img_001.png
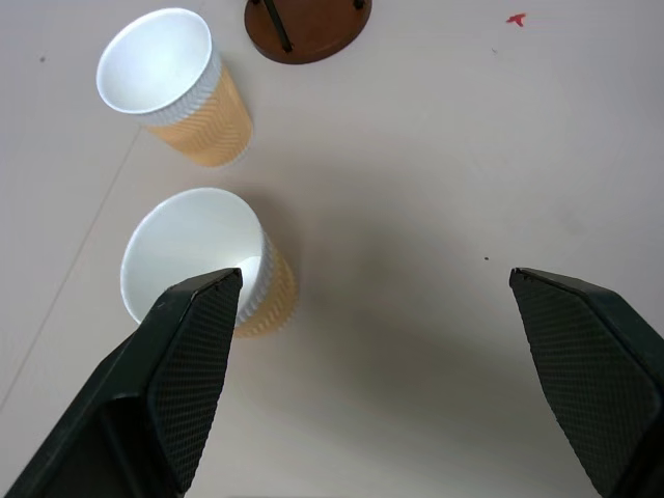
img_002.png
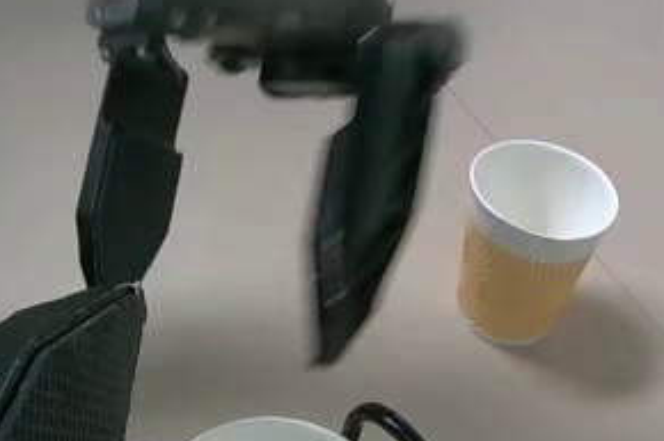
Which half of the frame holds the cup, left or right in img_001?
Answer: left
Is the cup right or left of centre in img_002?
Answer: right
